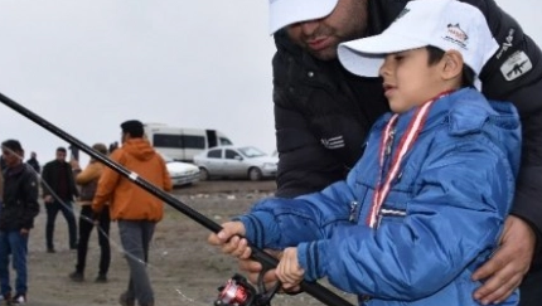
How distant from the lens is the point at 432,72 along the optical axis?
306 cm

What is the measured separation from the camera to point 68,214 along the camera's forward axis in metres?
17.1

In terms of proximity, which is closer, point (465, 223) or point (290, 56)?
point (465, 223)

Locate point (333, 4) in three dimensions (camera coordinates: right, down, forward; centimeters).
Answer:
(22, -53, 333)

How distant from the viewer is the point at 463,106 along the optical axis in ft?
9.47

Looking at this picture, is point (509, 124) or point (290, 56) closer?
point (509, 124)

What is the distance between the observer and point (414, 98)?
10.0 feet

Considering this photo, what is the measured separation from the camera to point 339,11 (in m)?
3.40

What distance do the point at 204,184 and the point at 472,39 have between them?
3158 cm

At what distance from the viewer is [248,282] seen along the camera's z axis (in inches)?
136

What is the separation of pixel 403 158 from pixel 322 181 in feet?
2.85

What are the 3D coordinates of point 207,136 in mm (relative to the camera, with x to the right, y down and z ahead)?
(-2911, -749, 42883)

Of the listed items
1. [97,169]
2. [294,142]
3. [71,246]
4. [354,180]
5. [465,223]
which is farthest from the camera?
[71,246]

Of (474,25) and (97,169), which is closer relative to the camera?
(474,25)

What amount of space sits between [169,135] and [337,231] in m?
39.7

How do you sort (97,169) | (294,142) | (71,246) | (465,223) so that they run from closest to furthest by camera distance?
(465,223)
(294,142)
(97,169)
(71,246)

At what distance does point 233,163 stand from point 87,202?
813 inches

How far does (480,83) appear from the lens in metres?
3.21

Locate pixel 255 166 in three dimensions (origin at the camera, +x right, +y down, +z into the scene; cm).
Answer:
(-59, 52, 3491)

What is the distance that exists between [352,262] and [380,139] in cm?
56

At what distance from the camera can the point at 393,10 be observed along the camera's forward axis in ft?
11.2

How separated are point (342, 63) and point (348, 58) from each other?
0.14ft

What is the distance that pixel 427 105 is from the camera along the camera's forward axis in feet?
9.83
